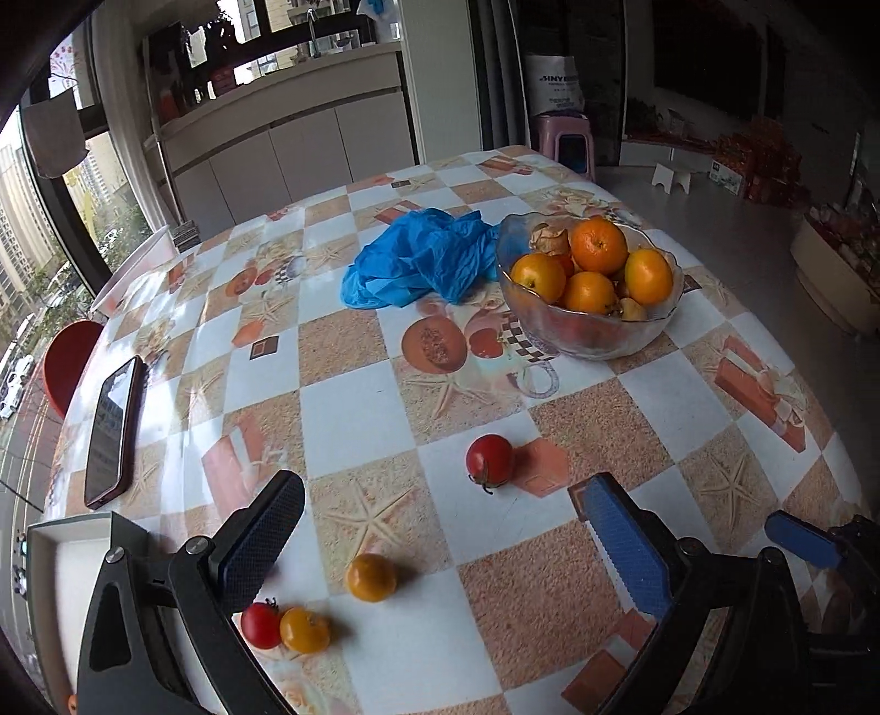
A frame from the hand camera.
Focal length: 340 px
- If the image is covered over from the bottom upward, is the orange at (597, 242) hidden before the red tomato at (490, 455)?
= no
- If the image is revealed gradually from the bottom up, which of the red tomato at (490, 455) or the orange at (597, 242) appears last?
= the orange
